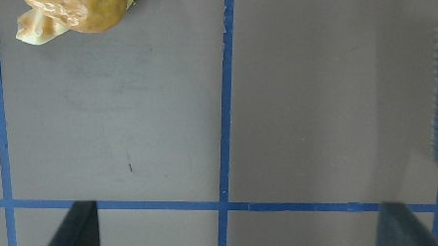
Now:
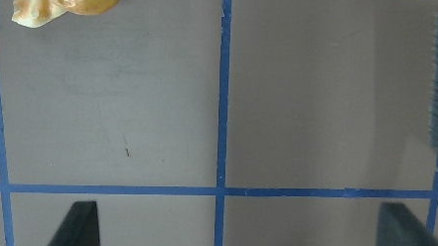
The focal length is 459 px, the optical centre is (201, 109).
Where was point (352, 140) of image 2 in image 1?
[354, 154]
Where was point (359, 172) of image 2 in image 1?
[362, 186]
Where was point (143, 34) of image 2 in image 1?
[146, 50]
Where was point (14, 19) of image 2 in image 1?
[18, 36]
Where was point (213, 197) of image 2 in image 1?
[215, 212]
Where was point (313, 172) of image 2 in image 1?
[316, 186]
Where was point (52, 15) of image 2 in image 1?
[55, 33]
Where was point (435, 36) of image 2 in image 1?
[436, 50]
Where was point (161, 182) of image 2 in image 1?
[164, 197]
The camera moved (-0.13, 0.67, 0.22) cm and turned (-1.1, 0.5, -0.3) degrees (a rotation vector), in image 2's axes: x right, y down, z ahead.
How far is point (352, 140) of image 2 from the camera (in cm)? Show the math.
Same point in image 1: (354, 154)
Lens distortion: small
Without the rotation = (354, 154) rotated by (1.1, -0.5, 0.3) degrees = (349, 146)
Parallax in y = 146 - 140 = 6 px, too small to triangulate
Depth by eye ≈ 48.1 cm
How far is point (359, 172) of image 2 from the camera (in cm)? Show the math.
Same point in image 1: (362, 186)
Lens distortion: small
Without the rotation = (362, 186) rotated by (1.1, -0.5, 0.3) degrees = (357, 178)
Parallax in y = 178 - 172 = 6 px, too small to triangulate
Depth by eye ≈ 48.6 cm
